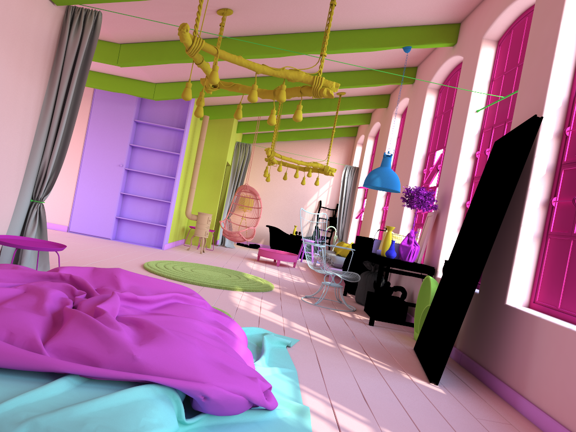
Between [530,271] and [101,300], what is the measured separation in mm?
3356

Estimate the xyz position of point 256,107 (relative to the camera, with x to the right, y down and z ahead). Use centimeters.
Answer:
(-69, -248, 1079)

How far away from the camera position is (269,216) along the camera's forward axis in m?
15.1

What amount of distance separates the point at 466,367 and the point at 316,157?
11018mm

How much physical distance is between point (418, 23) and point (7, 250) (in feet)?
18.7

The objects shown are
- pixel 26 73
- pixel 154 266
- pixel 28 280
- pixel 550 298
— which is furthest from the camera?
pixel 154 266

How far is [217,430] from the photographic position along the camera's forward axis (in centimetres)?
240

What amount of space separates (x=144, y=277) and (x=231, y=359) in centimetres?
114

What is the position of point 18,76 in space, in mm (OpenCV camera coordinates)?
(-2391, -1293, 4432)

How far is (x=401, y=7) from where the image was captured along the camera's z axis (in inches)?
242

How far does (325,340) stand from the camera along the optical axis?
4692mm

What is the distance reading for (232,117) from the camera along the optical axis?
10.8m

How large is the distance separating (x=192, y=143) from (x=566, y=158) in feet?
25.6

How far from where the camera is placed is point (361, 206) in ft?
42.3

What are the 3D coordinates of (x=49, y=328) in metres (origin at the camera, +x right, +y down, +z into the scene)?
(-1.12, 0.50, 2.34)

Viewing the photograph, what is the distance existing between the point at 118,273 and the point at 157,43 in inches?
170

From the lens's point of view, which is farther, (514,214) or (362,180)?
(362,180)

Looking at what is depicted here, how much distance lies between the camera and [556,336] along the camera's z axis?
3.39 meters

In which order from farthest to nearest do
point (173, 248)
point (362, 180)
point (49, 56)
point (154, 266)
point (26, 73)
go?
point (362, 180), point (173, 248), point (154, 266), point (49, 56), point (26, 73)

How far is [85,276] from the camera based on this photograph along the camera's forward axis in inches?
133

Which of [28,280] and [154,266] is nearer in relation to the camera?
[28,280]

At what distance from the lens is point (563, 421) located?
10.3 ft

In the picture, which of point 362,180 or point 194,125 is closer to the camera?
point 194,125
